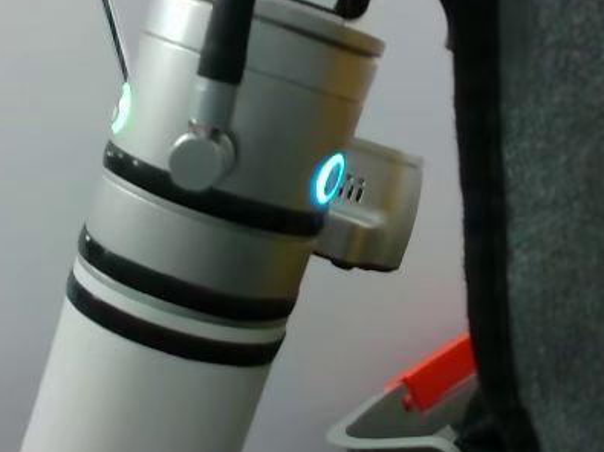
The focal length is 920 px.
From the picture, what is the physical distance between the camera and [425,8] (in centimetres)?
68.0

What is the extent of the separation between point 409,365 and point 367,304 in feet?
0.177

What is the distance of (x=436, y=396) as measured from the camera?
0.633 metres

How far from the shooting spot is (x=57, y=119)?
0.628 metres

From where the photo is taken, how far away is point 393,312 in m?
0.671

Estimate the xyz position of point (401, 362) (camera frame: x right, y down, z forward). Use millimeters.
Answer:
(72, 99, 671)

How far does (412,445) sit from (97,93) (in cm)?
34.6

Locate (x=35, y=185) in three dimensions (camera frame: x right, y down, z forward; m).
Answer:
(-0.181, -0.028, 0.625)

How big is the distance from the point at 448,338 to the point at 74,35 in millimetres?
340

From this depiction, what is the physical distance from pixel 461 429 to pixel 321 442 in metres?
0.246

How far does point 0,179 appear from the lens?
0.621m

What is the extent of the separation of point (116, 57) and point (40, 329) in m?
0.195

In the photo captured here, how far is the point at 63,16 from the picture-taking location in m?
0.630

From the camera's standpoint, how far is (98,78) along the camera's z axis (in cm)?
63.4

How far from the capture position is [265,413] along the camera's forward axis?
2.147ft

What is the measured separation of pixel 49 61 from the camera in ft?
2.059

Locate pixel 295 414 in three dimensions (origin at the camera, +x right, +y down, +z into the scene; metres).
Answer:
(-0.004, 0.135, 0.657)

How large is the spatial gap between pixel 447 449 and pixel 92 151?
0.343m
